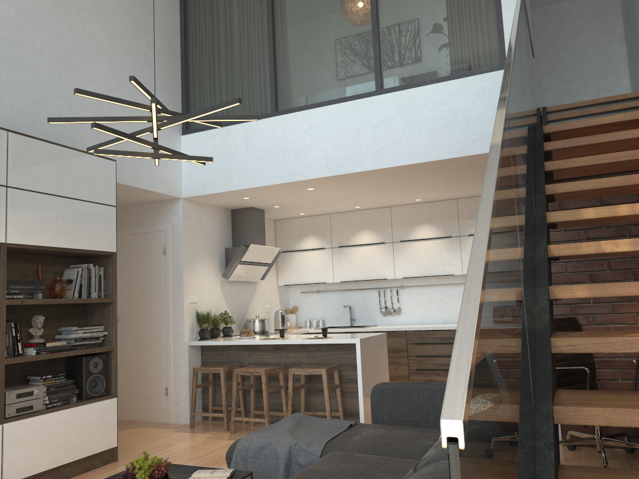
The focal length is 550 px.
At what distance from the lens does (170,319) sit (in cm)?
596

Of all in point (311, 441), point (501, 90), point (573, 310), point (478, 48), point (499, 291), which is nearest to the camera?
point (499, 291)

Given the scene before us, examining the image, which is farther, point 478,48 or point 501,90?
point 478,48

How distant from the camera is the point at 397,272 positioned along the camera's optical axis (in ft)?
23.3

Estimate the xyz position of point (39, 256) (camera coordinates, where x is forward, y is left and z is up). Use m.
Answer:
(4.34, 2.20, -0.13)

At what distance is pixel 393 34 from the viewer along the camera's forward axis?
206 inches

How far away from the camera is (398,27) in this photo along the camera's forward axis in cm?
521

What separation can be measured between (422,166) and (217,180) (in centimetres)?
217

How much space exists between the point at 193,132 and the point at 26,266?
2.47 m

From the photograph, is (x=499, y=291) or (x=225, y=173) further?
(x=225, y=173)

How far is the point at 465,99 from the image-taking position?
4.85m

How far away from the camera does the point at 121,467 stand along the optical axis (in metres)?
4.28

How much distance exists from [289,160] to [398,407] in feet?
9.31

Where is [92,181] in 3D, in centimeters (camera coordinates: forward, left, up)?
(446, 183, 47)

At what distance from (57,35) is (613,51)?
7444mm

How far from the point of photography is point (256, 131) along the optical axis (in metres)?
5.72

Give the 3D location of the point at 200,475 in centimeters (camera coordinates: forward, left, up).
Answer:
(276, 59, -118)

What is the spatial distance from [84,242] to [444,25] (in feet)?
11.9

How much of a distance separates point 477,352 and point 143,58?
5687 mm

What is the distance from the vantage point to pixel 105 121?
289 centimetres

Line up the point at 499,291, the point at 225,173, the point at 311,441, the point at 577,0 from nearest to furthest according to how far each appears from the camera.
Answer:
the point at 499,291 → the point at 311,441 → the point at 225,173 → the point at 577,0

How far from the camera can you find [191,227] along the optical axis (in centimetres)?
616
